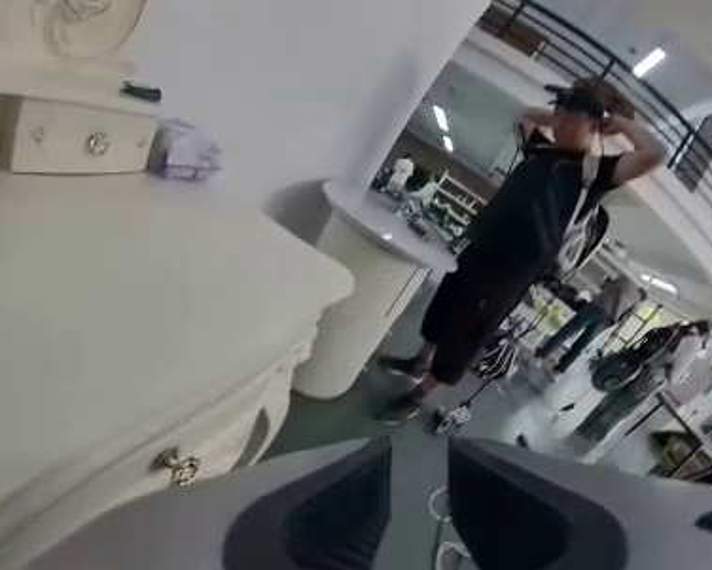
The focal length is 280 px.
farther target (the surface at [529, 63], the surface at [347, 173]) = surface at [529, 63]
estimated depth of the surface at [640, 89] (meters) = 2.28
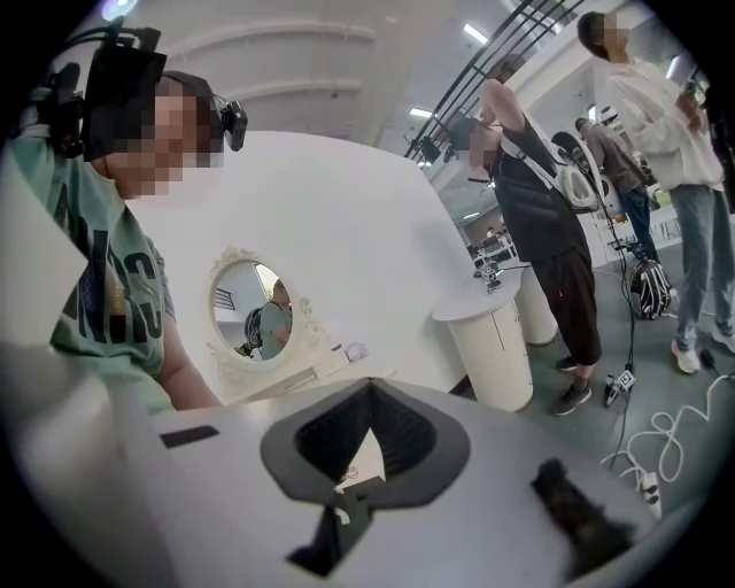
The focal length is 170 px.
farther target (the surface at [433, 354], the surface at [331, 319]) = surface at [433, 354]
estimated depth of the surface at [362, 296] (meters) = 1.05
